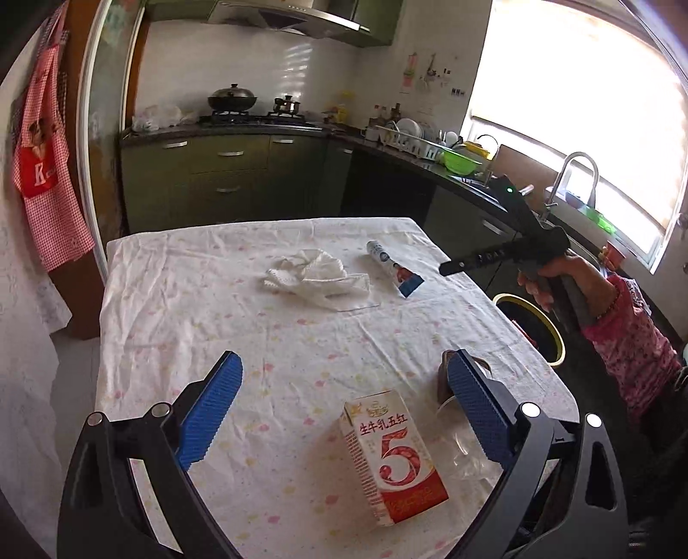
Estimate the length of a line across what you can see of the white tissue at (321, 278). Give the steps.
Real size ≈ 14.3 cm
Endpoints: (279, 262), (370, 297)
Size in pixels = √((370 − 279)² + (297 − 262)²) = 97 px
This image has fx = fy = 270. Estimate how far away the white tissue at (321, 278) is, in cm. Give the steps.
Distance = focal length × real size / size in pixels = 270 × 14.3 / 97 = 39.8 cm
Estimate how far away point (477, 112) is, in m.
1.242
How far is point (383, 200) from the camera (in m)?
1.288
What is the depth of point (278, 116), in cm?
146.5
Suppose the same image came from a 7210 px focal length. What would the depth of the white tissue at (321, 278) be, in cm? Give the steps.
Distance = focal length × real size / size in pixels = 7210 × 14.3 / 97 = 1062.9 cm
